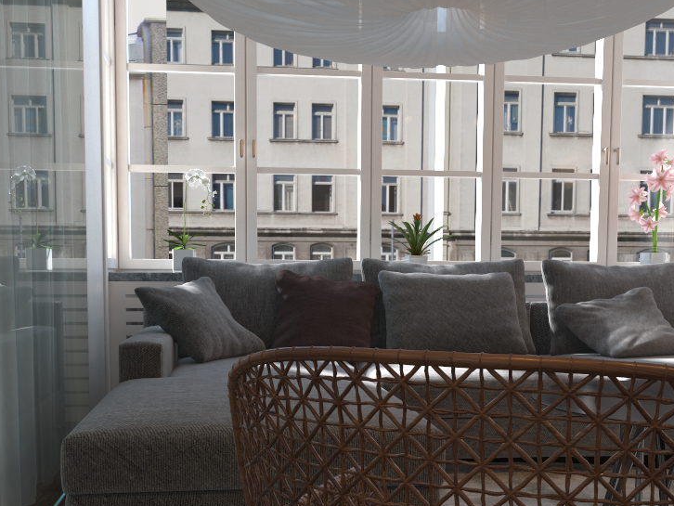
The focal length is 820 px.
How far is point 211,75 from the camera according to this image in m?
61.0

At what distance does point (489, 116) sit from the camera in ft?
15.4

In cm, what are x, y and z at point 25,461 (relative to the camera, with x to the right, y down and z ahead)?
(-92, 61, 234)

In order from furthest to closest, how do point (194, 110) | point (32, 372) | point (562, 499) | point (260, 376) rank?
point (194, 110)
point (32, 372)
point (260, 376)
point (562, 499)

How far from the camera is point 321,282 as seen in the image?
3821 millimetres

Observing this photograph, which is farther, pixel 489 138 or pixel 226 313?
pixel 489 138

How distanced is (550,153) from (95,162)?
51.9 metres

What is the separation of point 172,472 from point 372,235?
2.77m

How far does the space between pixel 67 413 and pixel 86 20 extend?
1702 millimetres

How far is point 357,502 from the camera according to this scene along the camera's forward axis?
4.73 ft

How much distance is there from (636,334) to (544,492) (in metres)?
1.09

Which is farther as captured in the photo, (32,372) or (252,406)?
(32,372)

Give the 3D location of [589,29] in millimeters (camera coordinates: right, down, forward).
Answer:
(679, -598, 2308)

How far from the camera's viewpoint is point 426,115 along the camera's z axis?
2281 inches

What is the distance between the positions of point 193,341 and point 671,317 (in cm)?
233

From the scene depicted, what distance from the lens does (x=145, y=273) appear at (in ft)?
13.5

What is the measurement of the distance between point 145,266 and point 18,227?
210 centimetres

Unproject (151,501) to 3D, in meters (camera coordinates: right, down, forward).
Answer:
(-0.46, 0.62, 1.98)

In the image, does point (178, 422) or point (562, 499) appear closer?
point (562, 499)

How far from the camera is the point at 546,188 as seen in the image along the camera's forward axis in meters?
53.2

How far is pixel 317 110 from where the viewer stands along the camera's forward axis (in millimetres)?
59746

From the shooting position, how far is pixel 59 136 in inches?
117

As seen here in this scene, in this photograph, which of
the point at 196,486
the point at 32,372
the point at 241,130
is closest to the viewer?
the point at 196,486
